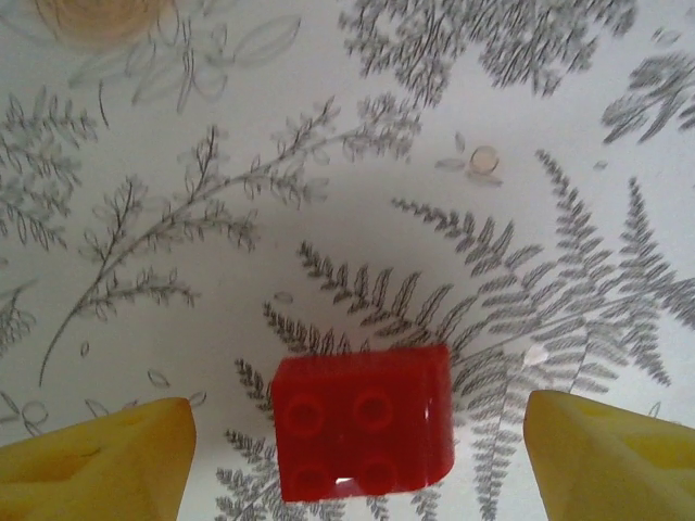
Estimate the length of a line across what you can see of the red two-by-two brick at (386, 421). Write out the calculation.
Physical span ≈ 4.4 cm
Edge pixels: (276, 432), (450, 416)
Span in the image = √((450 − 276)² + (432 − 416)²) = 175 px
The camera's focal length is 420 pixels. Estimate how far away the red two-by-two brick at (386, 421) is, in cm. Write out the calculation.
Distance = focal length × physical span / span in the image = 420 × 4.4 / 175 = 10.6 cm
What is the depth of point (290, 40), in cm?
11.5
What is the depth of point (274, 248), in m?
0.118
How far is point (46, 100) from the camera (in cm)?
11.4
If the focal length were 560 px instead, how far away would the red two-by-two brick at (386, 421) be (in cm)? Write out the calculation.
Distance = focal length × physical span / span in the image = 560 × 4.4 / 175 = 14.1 cm
